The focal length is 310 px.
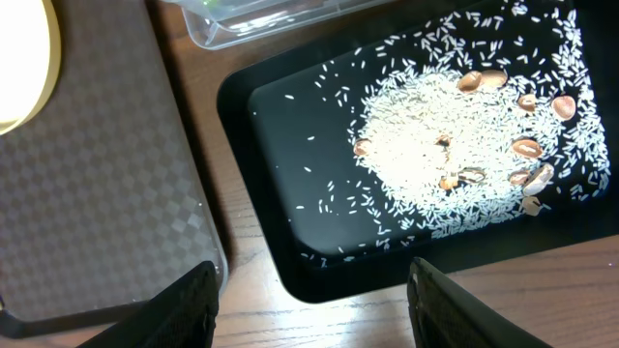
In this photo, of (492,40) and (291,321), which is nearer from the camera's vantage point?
(492,40)

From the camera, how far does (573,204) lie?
0.24m

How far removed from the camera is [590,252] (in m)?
0.25

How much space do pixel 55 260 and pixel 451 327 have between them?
394 mm

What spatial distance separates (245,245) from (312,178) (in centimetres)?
9.2

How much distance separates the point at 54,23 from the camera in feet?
0.88

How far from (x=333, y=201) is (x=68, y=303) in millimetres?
306

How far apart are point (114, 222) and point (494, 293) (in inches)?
13.92

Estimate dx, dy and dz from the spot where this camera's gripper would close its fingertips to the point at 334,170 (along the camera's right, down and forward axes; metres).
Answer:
(0.023, -0.036, 0.167)

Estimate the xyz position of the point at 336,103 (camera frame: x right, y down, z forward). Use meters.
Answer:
(0.024, -0.055, 0.252)

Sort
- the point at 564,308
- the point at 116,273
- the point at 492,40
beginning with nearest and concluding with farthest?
1. the point at 492,40
2. the point at 564,308
3. the point at 116,273

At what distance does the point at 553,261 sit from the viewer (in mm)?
252

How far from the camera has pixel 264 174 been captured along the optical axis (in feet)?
0.87

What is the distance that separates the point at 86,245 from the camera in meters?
0.31

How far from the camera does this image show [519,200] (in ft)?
0.80

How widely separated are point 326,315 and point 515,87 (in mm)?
247

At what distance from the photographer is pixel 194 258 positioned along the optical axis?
0.979 ft

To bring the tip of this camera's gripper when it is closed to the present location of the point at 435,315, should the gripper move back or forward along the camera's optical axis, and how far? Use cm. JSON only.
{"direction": "back", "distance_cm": 2.4}

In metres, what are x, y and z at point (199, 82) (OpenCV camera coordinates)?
(-0.092, -0.077, 0.269)

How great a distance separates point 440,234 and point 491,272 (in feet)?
0.18

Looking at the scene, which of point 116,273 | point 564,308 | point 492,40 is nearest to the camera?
point 492,40

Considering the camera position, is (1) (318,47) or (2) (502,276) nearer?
(1) (318,47)

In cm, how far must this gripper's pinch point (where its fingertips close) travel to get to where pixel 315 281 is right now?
18.5

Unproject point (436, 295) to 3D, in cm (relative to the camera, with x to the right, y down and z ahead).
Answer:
(3.0, 2.8, 7.1)

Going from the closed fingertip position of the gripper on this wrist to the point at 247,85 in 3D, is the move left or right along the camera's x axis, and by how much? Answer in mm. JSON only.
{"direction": "left", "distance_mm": 46}

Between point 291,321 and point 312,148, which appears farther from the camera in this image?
point 291,321

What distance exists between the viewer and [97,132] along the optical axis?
11.43 inches
